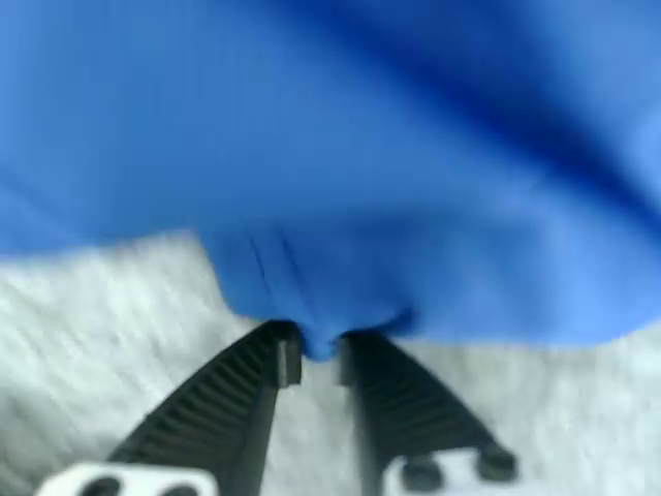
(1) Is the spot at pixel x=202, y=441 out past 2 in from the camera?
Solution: yes
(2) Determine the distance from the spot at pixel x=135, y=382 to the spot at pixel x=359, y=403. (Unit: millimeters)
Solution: Close to 68 mm.
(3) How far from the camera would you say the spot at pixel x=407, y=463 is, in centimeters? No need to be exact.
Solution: The depth is 8 cm.
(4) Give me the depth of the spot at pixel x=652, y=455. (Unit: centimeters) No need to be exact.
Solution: It's 15 cm away.
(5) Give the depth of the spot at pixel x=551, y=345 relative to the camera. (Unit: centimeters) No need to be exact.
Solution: The camera is 12 cm from the spot at pixel x=551, y=345.
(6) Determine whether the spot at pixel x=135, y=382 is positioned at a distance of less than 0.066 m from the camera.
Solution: no
